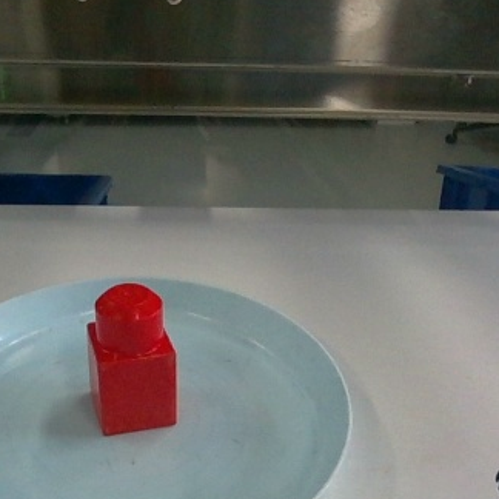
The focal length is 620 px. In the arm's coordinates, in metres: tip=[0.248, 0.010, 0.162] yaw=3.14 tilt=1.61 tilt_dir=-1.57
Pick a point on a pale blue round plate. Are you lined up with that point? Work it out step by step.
Pale blue round plate: at (276, 456)
Where the gripper would land, going straight down: below the picture
Offset right in the picture ~ 0.025 m
Offset up in the picture ~ 0.117 m
Picture right, in the arm's axes = (cos(yaw), sin(yaw)) = (cos(3.14), sin(3.14)) = (-1.000, 0.002)
Picture up, in the arm's axes = (-sin(yaw), cos(yaw)) = (-0.002, -1.000)
Move = offset right * picture right + offset up * picture up = 0.025 * (-1.000, 0.002) + 0.117 * (-0.002, -1.000) = (-0.025, -0.117) m
Goal = tip + move = (0.248, 0.010) + (-0.025, -0.117) = (0.223, -0.107) m
Distance to move = sqrt((-0.025)**2 + (-0.117)**2) = 0.120 m
Lined up (within 0.02 m)? 0.120 >= 0.02, so no
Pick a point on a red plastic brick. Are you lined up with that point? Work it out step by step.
Red plastic brick: at (133, 362)
Where the gripper would land, going straight down: below the picture
Offset right in the picture ~ -0.033 m
Offset up in the picture ~ 0.125 m
Picture right, in the arm's axes = (cos(yaw), sin(yaw)) = (cos(3.14), sin(3.14)) = (-1.000, 0.002)
Picture up, in the arm's axes = (-sin(yaw), cos(yaw)) = (-0.002, -1.000)
Move = offset right * picture right + offset up * picture up = -0.033 * (-1.000, 0.002) + 0.125 * (-0.002, -1.000) = (0.033, -0.125) m
Goal = tip + move = (0.248, 0.010) + (0.033, -0.125) = (0.281, -0.115) m
Distance to move = sqrt(0.033**2 + (-0.125)**2) = 0.129 m
Lined up (within 0.02 m)? 0.129 >= 0.02, so no
